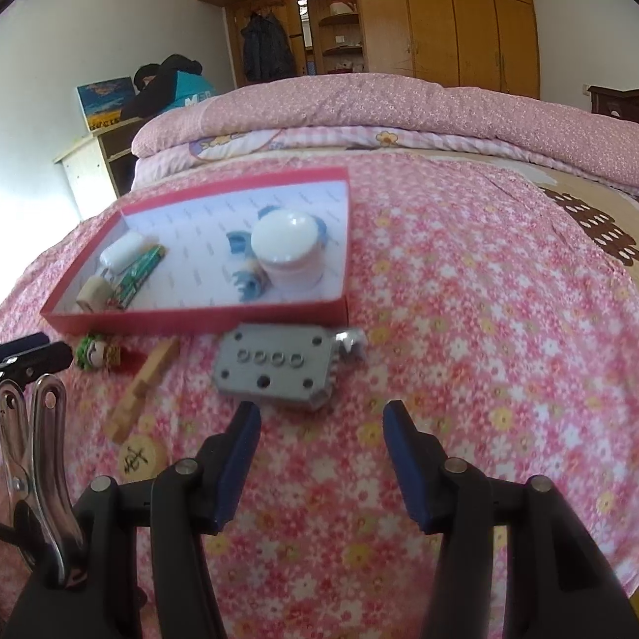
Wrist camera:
> Check the length of the white-capped jar.
A) 2.9cm
B) 5.3cm
B
> Is the white-capped jar more than 6cm in width?
A) Yes
B) No
B
> Looking at this photo, what's the depth of the white-capped jar?
A) 41.7cm
B) 26.3cm
C) 10.5cm
D) 16.6cm
D
